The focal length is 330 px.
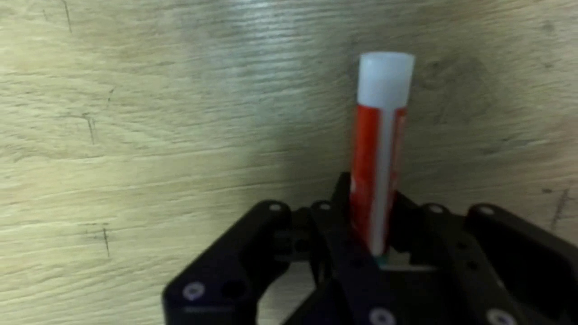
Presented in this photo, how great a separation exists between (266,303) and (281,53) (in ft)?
0.441

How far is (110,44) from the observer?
0.166 metres

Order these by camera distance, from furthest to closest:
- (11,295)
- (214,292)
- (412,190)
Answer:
1. (11,295)
2. (412,190)
3. (214,292)

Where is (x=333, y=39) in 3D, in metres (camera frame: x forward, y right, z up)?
(0.159, 0.020, 0.060)

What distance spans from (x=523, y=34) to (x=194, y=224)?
187 mm

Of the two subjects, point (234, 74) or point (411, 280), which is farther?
point (234, 74)

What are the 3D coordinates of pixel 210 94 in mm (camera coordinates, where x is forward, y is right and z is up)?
(167, -41, 35)

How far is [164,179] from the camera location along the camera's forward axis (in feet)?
0.579

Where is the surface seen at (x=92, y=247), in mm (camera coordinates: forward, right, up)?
(185, -111, -47)

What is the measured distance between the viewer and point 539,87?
0.157m

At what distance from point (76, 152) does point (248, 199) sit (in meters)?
0.094

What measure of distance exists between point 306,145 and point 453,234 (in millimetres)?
83

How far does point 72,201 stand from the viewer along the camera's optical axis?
0.181 m

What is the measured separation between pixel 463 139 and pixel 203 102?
0.431 ft

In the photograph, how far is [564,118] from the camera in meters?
0.159

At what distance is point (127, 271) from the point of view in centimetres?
18.7

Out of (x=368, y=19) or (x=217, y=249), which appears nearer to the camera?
(x=217, y=249)

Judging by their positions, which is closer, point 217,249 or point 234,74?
point 217,249

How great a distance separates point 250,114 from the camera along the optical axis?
168mm

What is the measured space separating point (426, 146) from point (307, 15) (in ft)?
0.284

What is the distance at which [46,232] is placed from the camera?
186 millimetres

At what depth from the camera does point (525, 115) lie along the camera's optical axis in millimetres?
160

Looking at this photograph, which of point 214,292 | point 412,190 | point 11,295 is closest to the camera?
point 214,292
